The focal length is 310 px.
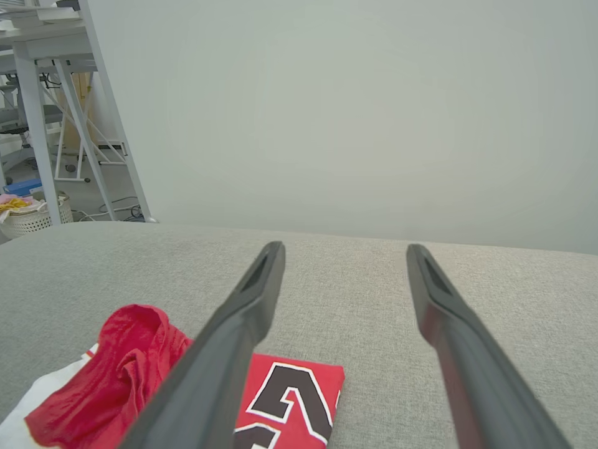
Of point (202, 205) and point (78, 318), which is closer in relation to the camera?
point (78, 318)

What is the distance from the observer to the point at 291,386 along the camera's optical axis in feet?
0.753

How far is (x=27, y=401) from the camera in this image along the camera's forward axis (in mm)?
235

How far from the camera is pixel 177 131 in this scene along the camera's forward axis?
0.781 meters

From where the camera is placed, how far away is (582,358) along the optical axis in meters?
0.237

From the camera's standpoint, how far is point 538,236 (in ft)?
1.913

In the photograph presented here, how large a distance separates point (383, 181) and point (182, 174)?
518 millimetres

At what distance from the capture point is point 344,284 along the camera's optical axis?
1.192 ft

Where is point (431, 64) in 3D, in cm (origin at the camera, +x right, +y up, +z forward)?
(23.8, 28.9, 52.5)

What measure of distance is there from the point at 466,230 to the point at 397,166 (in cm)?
20.9

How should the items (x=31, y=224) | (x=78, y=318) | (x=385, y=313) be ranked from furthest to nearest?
(x=31, y=224), (x=78, y=318), (x=385, y=313)

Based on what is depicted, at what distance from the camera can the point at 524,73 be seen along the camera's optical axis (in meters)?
0.478

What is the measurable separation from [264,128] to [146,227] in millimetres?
316

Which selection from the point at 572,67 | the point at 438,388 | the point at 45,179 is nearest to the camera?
the point at 438,388

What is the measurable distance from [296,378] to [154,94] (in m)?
0.753

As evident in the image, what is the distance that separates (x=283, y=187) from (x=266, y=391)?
0.559 metres

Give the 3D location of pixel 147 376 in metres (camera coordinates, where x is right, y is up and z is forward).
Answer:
(-0.101, -0.102, 0.215)

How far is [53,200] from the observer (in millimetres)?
1252

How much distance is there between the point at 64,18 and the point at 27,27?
0.153 m

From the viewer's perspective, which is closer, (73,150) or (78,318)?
(78,318)

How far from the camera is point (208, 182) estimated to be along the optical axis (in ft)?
2.681

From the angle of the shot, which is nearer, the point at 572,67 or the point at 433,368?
the point at 433,368

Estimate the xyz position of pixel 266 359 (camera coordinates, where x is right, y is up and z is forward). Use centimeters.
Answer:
(-2.6, -11.1, 25.7)
